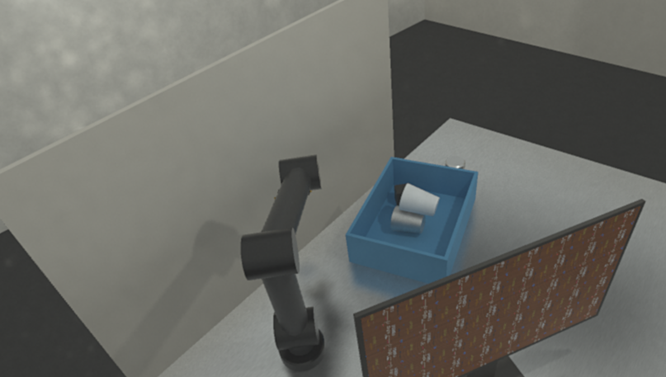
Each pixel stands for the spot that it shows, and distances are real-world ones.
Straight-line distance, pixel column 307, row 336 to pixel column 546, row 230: three feet.
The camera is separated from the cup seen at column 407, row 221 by five feet.
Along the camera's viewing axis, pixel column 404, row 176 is five feet out.
